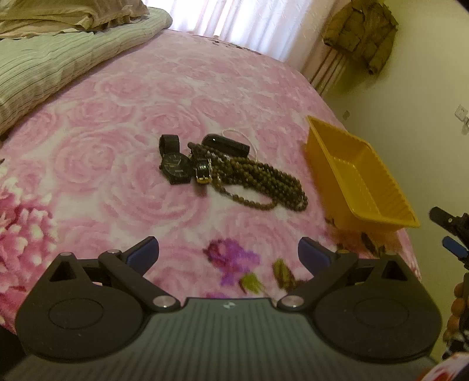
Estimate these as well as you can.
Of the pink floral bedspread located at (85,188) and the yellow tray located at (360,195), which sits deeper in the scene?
The yellow tray.
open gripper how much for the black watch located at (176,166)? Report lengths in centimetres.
Approx. 3.6 cm.
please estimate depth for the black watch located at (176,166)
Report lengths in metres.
Approx. 0.275 m.
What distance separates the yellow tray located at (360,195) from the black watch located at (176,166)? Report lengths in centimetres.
Approx. 37.5 cm.
